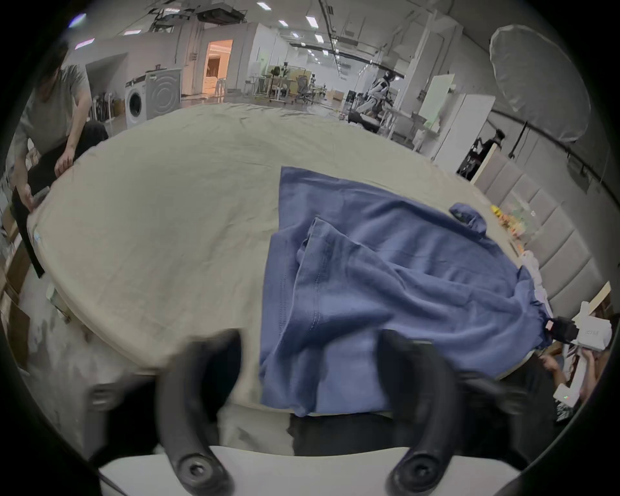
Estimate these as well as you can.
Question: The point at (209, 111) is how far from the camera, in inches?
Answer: 21.8

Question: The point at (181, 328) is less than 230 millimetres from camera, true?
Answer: Yes

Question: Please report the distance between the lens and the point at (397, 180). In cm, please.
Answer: 39.5

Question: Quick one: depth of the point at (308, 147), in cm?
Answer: 39.1

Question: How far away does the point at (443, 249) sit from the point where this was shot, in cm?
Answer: 24.6

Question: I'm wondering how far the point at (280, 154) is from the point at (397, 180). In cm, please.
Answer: 27.8

